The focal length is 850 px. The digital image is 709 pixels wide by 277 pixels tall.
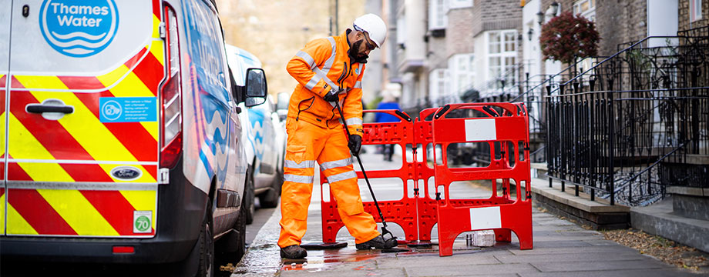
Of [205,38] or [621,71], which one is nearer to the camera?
[205,38]

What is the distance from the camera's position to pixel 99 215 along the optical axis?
4426 mm

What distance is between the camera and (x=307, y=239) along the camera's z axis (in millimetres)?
8023

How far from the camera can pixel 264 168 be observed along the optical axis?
1077 centimetres

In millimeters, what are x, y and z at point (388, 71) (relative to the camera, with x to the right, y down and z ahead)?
(2214, -4304, 55031)

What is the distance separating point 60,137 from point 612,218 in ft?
16.8

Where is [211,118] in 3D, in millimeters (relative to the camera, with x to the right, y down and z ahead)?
(-862, -118, 5137)

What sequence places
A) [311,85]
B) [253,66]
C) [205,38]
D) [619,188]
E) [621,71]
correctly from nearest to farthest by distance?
[205,38] < [311,85] < [619,188] < [253,66] < [621,71]

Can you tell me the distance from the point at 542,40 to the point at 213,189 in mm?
10664

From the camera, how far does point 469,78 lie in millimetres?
28922

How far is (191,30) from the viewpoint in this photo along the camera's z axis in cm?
489

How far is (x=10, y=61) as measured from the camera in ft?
14.9

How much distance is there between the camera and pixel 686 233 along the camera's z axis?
6496mm

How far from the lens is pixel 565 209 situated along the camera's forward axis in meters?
9.00

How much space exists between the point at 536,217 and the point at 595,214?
4.95ft

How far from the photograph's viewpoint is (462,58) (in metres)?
29.5

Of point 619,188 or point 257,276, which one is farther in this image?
point 619,188

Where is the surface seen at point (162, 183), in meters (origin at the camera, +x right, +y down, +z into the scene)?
(-1.00, 0.23, 4.41)

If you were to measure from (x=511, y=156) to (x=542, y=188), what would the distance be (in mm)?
3367

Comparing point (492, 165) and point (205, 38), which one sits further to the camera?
point (492, 165)

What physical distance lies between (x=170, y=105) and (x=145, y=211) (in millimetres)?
566

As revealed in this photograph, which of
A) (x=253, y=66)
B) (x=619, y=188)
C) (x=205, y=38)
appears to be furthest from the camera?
(x=253, y=66)

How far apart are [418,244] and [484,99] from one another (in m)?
8.88
